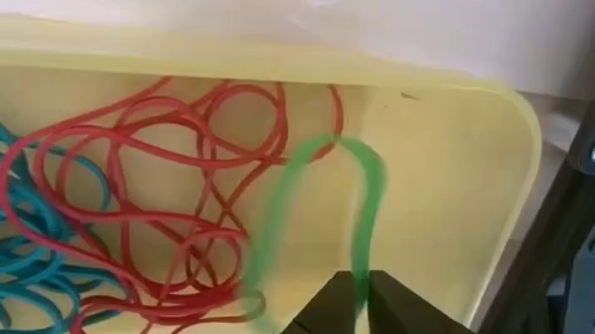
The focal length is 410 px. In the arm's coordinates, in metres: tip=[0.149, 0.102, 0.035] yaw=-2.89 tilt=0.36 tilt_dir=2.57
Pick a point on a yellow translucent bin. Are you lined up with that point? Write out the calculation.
Yellow translucent bin: at (38, 70)
Going straight down, the gripper lands at: (316, 189)
Gap right in the picture ≈ -0.075 m
Gap up in the picture ≈ 0.048 m
Picture right, in the arm's axes = (cos(yaw), sin(yaw)) = (cos(-2.89), sin(-2.89)) = (-0.969, -0.249)
Picture up, in the arm's axes = (-sin(yaw), cos(yaw)) = (0.249, -0.969)
Move = gap right · picture right + gap up · picture up = -0.075 · (-0.969, -0.249) + 0.048 · (0.249, -0.969) = (0.085, -0.028) m
Goal = tip + move = (0.149, 0.102) + (0.085, -0.028) = (0.234, 0.074) m
Distance to move = √(0.085² + (-0.028)²) = 0.089 m
Lined up (within 0.02 m)? 0.089 ≥ 0.02, so no
